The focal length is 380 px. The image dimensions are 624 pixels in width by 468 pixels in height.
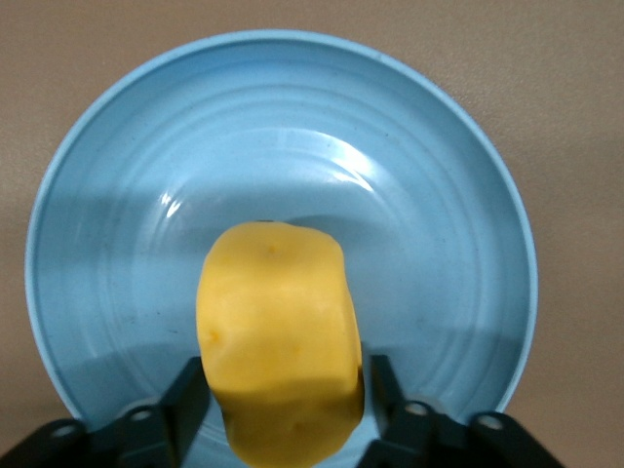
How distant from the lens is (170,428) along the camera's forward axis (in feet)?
0.38

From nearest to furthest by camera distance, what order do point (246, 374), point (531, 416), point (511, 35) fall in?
point (246, 374), point (511, 35), point (531, 416)

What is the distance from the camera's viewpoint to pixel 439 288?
15.4 centimetres

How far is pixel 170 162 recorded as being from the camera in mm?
154

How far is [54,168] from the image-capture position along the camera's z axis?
140mm

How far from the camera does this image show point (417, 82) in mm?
129

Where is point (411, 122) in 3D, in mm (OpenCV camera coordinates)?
(36, -42, 139)

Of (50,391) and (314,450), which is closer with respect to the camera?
(314,450)

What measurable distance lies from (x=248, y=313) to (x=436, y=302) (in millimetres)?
80

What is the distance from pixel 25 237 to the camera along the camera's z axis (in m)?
0.17

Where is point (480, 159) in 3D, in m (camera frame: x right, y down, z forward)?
(0.059, -0.027, 0.134)

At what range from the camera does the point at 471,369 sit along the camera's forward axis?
0.497 feet

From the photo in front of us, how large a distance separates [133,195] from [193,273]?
4.1 cm

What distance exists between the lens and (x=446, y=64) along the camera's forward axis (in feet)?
0.49

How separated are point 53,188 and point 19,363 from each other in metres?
0.10

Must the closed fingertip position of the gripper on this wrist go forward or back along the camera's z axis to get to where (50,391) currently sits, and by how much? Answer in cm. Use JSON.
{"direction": "forward", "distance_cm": 1.9}

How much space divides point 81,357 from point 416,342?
5.65 inches

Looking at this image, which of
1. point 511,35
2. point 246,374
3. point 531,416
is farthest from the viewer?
point 531,416

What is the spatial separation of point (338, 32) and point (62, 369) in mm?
179

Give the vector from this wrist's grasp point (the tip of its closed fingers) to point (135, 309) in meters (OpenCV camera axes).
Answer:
(-0.069, -0.027, 0.003)

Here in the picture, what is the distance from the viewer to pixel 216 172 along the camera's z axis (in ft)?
0.51

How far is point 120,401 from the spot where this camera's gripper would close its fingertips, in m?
0.08

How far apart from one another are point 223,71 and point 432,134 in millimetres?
81

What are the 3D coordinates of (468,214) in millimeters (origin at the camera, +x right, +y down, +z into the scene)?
(59, -8, 144)

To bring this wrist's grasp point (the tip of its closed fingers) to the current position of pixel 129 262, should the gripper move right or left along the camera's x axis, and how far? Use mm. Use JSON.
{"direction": "left", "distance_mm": 70}

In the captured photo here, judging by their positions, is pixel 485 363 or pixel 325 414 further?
pixel 485 363
